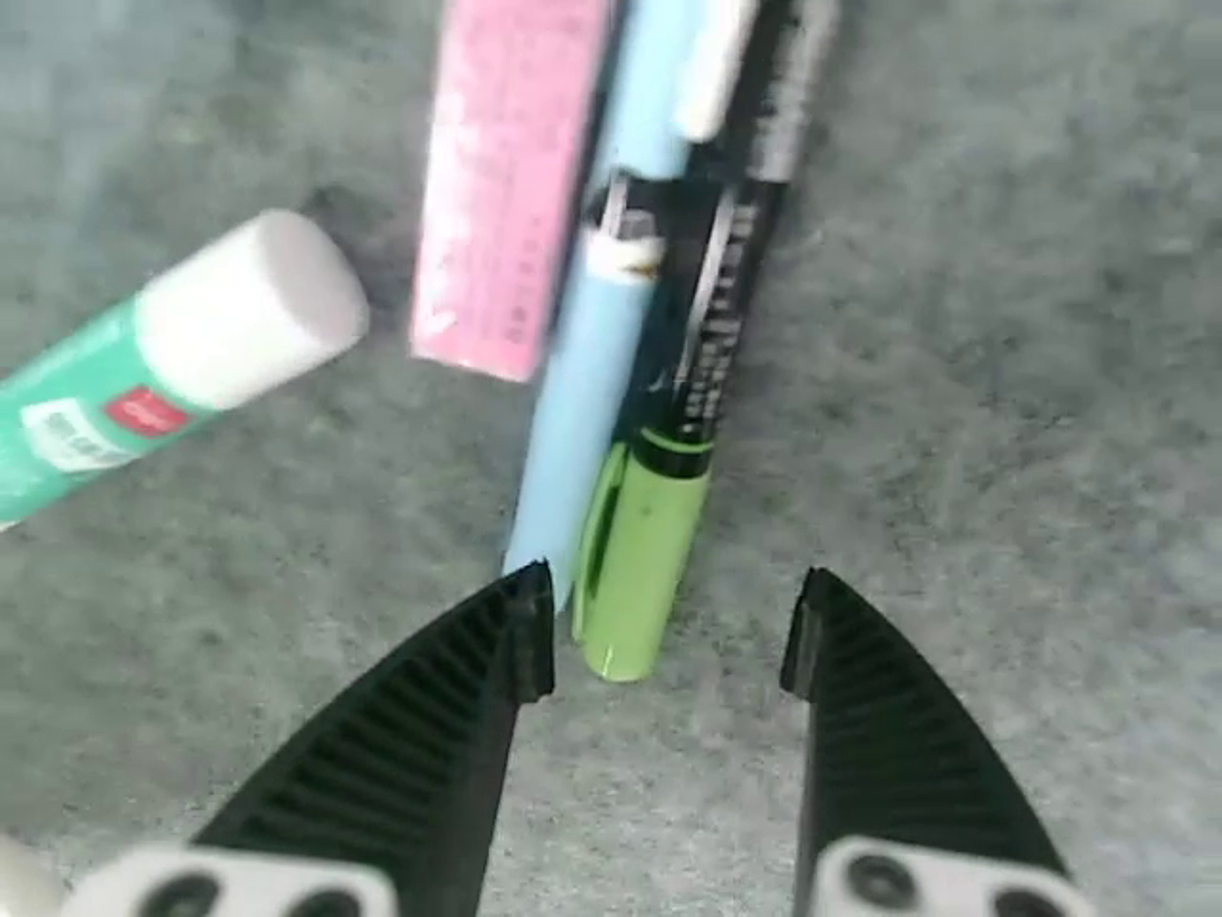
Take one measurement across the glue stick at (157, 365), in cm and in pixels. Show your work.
True size ≈ 1.9 cm
Opposite edges: (123, 301), (191, 429)
Apparent size = √((191 − 123)² + (429 − 301)²) = 145 px
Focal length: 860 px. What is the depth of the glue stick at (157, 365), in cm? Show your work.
Distance from the camera = focal length × true size ÷ apparent size = 860 × 1.9 ÷ 145 = 11.3 cm
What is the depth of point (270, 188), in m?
0.121
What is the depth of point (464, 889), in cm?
9.1
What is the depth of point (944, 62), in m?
0.103
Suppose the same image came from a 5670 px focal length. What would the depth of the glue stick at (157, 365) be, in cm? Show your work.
Distance from the camera = focal length × true size ÷ apparent size = 5670 × 1.9 ÷ 145 = 74.3 cm
